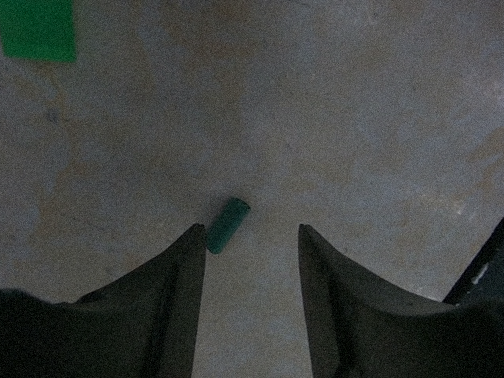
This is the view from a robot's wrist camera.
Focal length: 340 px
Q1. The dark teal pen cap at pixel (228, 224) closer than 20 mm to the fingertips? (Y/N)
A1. N.

